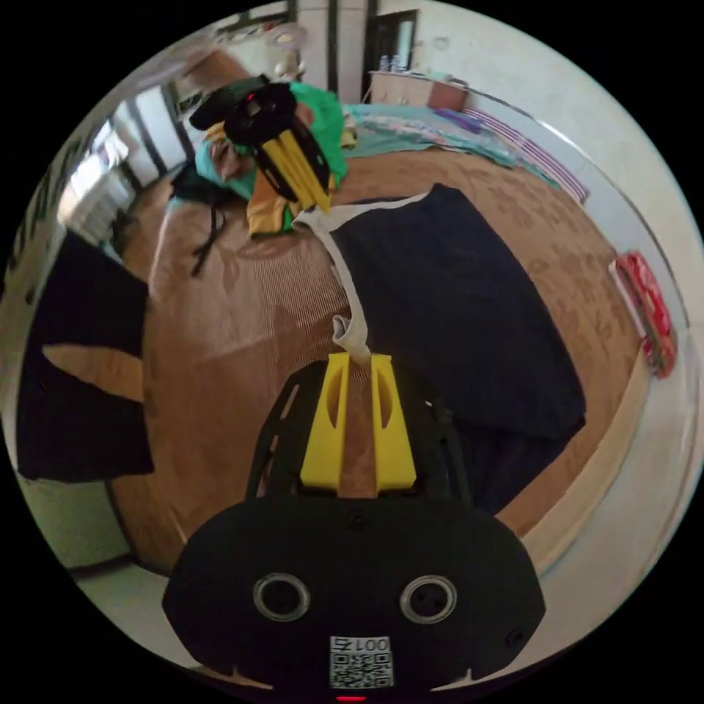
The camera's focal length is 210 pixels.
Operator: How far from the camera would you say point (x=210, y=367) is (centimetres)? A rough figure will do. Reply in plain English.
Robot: In camera coordinates, point (x=210, y=367) has a depth of 27 cm.
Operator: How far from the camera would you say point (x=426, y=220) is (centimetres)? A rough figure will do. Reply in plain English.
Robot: In camera coordinates, point (x=426, y=220) has a depth of 35 cm.
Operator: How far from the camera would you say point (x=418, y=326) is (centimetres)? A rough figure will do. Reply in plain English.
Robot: In camera coordinates, point (x=418, y=326) has a depth of 29 cm.
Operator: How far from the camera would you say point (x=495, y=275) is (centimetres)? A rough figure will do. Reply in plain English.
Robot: In camera coordinates, point (x=495, y=275) has a depth of 31 cm.
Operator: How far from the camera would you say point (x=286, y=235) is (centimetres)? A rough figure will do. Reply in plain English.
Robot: In camera coordinates, point (x=286, y=235) has a depth of 36 cm.
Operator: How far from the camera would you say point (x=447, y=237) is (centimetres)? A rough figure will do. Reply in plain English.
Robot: In camera coordinates, point (x=447, y=237) has a depth of 34 cm.
